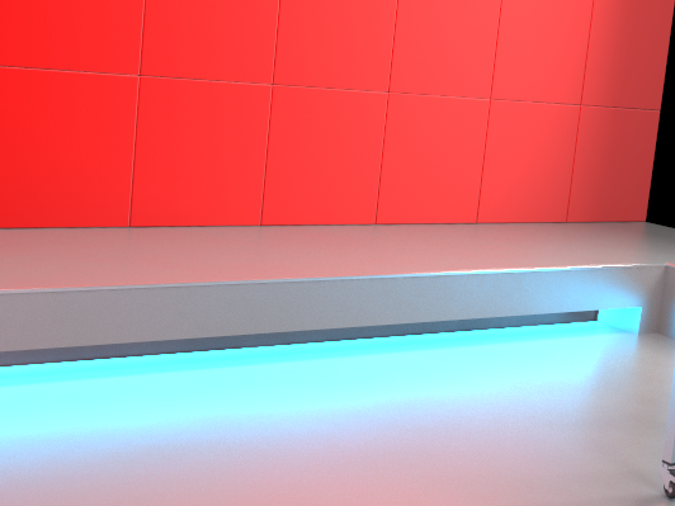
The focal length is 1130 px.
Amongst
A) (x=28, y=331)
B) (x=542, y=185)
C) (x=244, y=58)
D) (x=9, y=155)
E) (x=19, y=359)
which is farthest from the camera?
(x=542, y=185)

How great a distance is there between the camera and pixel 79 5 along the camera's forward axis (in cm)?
345

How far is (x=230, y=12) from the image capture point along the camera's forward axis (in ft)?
12.3

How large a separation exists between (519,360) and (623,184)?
5.75ft

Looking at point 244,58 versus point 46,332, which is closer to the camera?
point 46,332

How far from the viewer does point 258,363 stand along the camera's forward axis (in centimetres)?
318

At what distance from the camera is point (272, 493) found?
2.28m

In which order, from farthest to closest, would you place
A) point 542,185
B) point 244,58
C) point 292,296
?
point 542,185, point 244,58, point 292,296

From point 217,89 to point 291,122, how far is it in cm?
32

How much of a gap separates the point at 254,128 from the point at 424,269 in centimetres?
85

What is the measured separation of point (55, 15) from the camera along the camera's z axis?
341 centimetres

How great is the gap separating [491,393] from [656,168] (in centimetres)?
229

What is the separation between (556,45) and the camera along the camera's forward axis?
15.0ft

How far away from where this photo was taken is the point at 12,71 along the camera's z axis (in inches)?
133

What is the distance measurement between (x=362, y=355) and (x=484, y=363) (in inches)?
14.6

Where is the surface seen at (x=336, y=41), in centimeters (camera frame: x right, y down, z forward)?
(0, -76, 399)

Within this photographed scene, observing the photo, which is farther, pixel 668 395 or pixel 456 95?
pixel 456 95

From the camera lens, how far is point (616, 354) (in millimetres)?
3675

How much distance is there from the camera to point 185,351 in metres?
3.22

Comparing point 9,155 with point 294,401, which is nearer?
point 294,401

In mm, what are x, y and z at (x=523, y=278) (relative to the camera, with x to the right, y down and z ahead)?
(593, 80, 3621)

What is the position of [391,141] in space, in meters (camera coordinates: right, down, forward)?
(0.20, -0.42, 4.22)

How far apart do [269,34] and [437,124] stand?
0.82 metres
